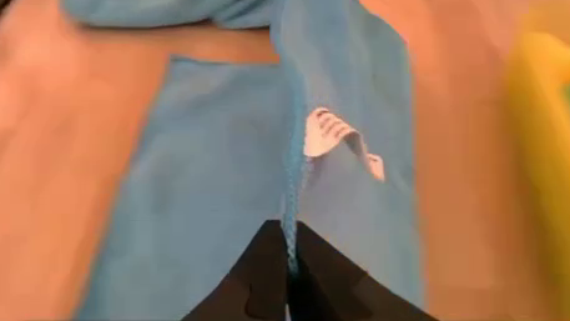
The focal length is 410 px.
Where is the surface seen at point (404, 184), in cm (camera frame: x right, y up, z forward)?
(8.5, -1.7, 29.8)

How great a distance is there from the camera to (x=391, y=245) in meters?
0.262

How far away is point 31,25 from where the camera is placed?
0.443 m

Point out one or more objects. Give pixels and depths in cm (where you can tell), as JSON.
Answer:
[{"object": "teal-blue microfiber towel", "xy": [226, 205], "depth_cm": 29.7}, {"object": "small white tag", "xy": [331, 131]}]

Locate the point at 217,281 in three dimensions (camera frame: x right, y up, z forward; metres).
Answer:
(-0.045, -0.080, 0.261)

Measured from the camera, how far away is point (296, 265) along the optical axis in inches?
3.32

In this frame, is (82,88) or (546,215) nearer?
(546,215)

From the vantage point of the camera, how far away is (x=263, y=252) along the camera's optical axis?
0.085 m

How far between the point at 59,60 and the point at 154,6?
0.113 m

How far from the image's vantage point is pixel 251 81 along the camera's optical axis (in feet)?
1.235

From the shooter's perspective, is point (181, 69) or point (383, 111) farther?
point (181, 69)

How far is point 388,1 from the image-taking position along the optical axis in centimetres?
45.0

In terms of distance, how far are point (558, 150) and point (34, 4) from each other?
548 millimetres

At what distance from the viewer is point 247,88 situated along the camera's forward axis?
371 mm

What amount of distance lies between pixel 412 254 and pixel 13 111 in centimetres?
36.5

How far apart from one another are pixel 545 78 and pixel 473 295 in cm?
17.0

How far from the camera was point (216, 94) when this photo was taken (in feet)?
1.208
